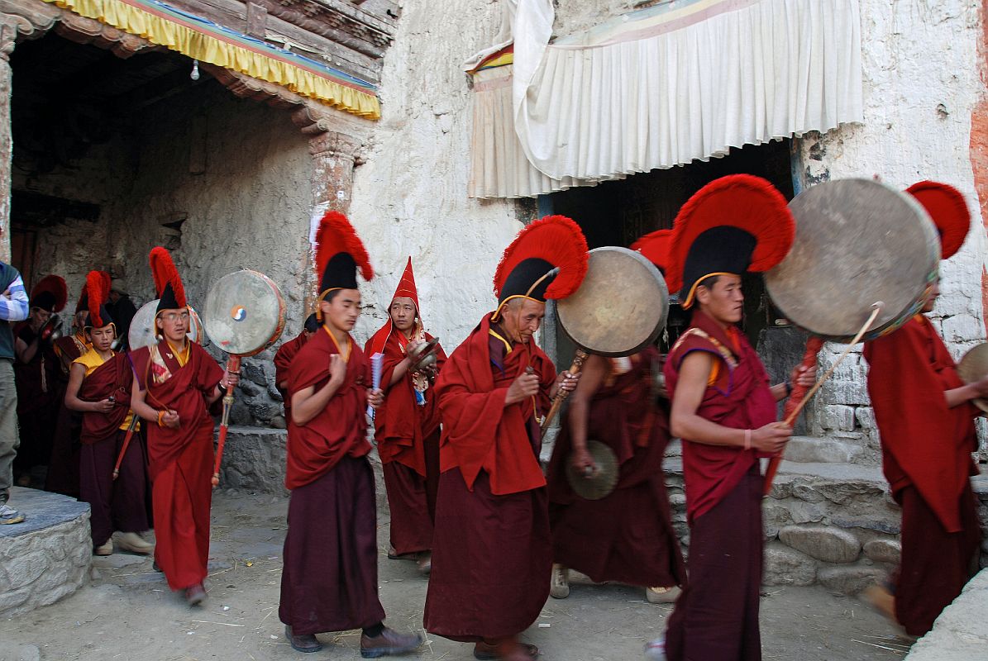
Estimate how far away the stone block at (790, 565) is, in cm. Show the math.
Endpoints: (764, 566), (817, 566)
True span ≈ 29.8 cm
Span in pixels = 817 - 764 = 53 px
Focal length ≈ 770 px
Depth = focal length * true span / span in pixels = 770 * 29.8 / 53 = 432.9 cm
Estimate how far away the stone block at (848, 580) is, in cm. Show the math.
Endpoints: (817, 582), (885, 578)
True span ≈ 36.7 cm
Span in pixels = sqrt((885 - 817)^2 + (582 - 578)^2) = 68 px
Depth = focal length * true span / span in pixels = 770 * 36.7 / 68 = 415.6 cm
